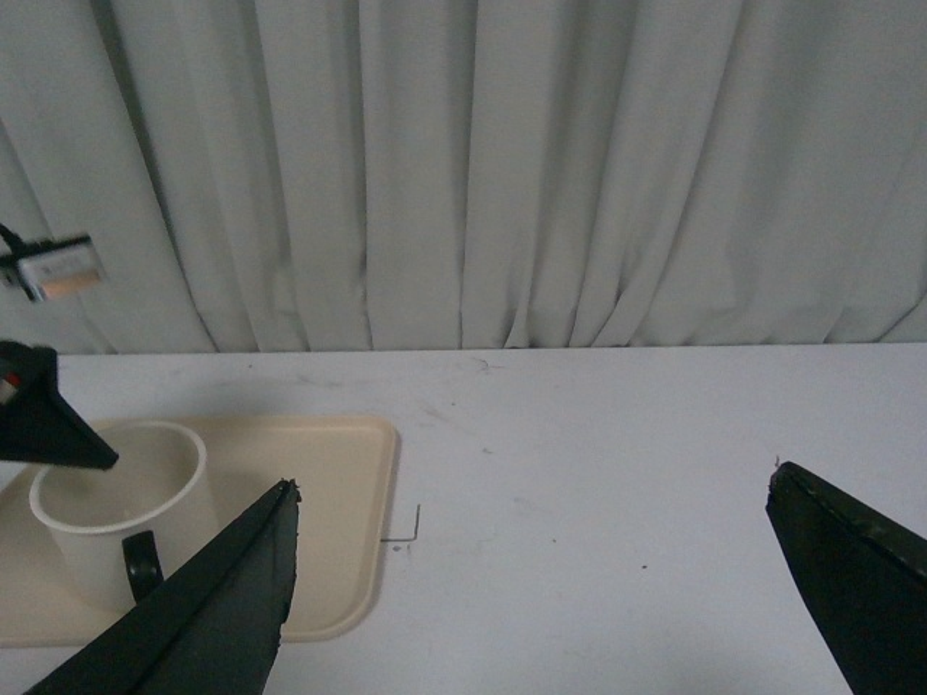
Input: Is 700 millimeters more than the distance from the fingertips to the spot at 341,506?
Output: Yes.
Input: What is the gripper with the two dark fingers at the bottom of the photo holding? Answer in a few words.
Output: Nothing, it looks empty.
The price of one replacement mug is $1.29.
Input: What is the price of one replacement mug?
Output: One replacement mug costs $1.29.
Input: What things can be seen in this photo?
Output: A white cup-like container on a beige tray, a white tabletop, pale grey curtains, dark gripper fingers and part of some other dark equipment at the left edge.
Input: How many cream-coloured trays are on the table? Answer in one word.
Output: One
